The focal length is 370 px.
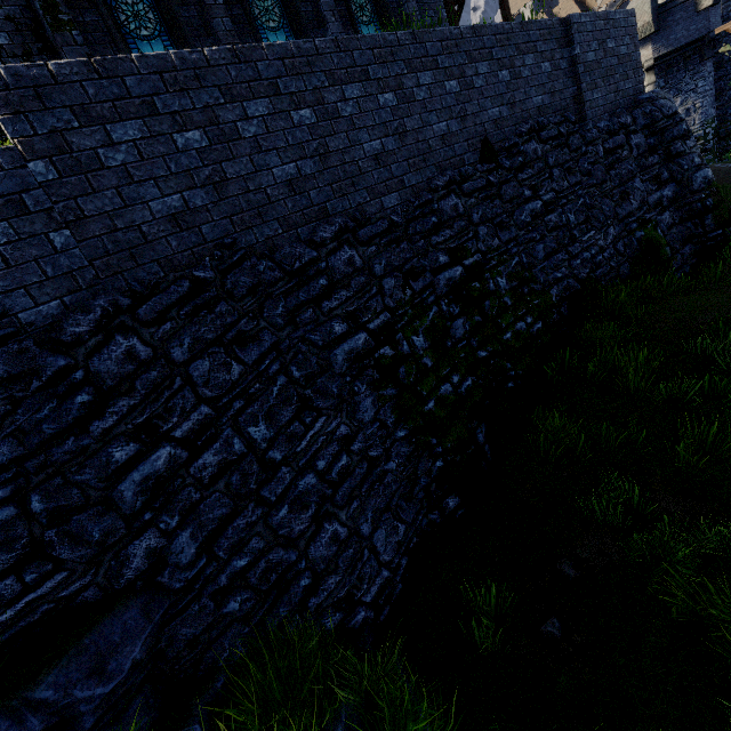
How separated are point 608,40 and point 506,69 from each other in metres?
4.08

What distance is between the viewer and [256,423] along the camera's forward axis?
4246mm

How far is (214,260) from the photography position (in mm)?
4223

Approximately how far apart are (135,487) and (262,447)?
127 centimetres

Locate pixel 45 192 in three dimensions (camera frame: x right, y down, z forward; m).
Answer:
(-2.97, -1.60, 3.39)

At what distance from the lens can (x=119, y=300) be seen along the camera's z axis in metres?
3.72

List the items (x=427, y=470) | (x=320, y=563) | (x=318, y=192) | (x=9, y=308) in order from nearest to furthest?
(x=9, y=308), (x=320, y=563), (x=318, y=192), (x=427, y=470)

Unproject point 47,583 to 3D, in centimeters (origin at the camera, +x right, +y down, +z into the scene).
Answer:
(-282, 193, 324)

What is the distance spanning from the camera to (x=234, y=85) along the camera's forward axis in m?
4.23

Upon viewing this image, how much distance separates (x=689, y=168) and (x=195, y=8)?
12.5m

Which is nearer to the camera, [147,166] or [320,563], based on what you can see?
[147,166]

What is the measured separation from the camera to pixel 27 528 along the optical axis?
3232mm

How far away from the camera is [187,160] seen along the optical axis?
402 cm

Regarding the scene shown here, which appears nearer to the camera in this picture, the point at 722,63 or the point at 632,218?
the point at 632,218

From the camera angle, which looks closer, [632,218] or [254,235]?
[254,235]

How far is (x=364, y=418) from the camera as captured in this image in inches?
192

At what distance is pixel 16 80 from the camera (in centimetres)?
324

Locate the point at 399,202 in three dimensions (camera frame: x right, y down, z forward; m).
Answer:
(0.52, -2.51, 5.64)

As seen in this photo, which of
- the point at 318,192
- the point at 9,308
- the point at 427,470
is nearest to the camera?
the point at 9,308

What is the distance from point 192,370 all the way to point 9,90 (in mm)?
2874

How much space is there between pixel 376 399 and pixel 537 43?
7914 millimetres

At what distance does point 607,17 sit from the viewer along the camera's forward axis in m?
8.46

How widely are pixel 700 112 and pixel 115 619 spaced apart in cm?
3709
